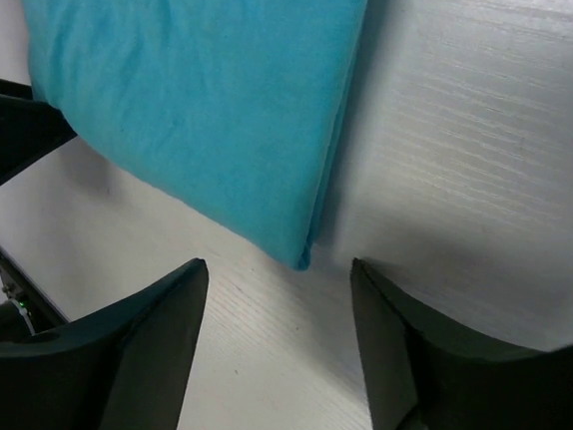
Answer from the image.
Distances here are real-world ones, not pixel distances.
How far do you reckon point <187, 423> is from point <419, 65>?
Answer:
Approx. 30.8 centimeters
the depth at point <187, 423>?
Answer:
Approx. 30.6 centimeters
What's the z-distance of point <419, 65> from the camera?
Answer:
Approx. 11.2 centimeters
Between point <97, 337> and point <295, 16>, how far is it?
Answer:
Approx. 10.2 centimeters
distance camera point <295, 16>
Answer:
Approx. 11.8 centimeters
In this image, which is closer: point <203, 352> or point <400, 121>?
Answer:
Point <400, 121>
